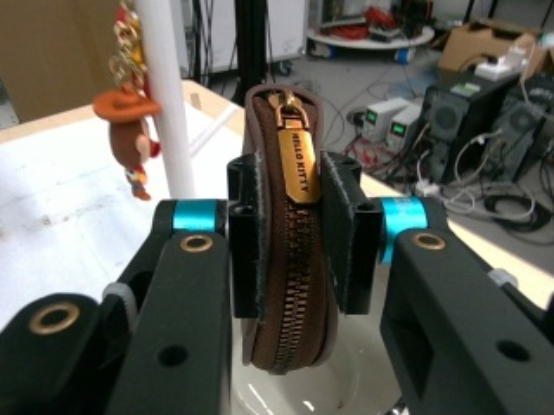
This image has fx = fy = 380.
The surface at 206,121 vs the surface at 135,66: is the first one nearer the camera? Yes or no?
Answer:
No.
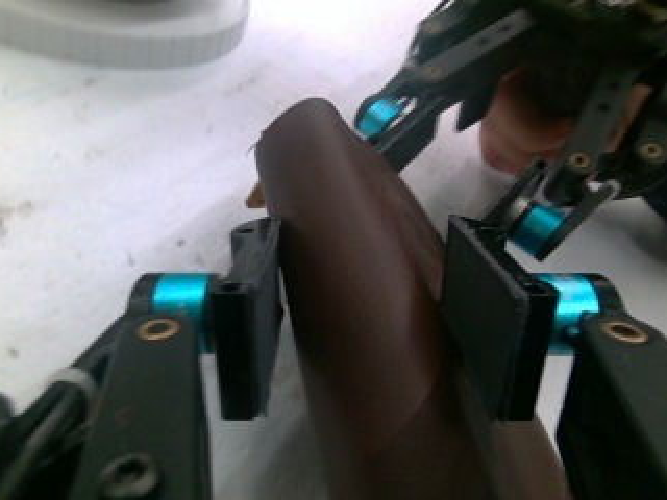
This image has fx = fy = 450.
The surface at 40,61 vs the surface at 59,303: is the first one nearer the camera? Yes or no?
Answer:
No.
